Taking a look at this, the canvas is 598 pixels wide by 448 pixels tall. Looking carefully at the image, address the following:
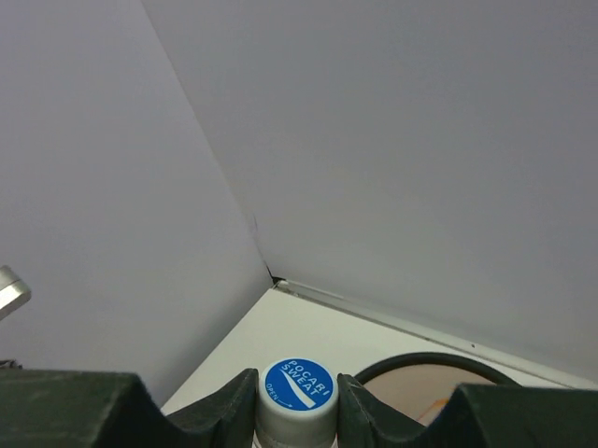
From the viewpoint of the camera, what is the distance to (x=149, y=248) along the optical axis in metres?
0.684

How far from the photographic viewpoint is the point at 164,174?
2.237ft

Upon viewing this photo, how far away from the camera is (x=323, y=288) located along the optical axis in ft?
2.610

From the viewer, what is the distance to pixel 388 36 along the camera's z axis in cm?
40.7

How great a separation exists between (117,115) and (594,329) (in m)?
0.781

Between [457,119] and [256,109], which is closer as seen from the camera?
[457,119]

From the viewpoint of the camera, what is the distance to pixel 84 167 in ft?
1.885

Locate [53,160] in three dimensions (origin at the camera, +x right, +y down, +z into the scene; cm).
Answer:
(-36.2, -9.3, 54.1)

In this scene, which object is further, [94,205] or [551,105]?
[94,205]

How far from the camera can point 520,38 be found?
0.338 metres

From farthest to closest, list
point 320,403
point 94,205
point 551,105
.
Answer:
point 94,205, point 551,105, point 320,403

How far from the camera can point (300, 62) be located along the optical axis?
1.629ft

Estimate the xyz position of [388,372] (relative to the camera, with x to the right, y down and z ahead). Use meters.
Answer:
(0.135, 0.223, 0.544)

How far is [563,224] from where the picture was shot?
1.420 ft

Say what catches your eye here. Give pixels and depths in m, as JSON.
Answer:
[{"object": "blue cap", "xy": [299, 385], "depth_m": 0.119}]

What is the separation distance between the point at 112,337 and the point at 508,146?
27.09 inches

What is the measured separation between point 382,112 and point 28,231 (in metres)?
0.530

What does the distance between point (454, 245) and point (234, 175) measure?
0.443 metres
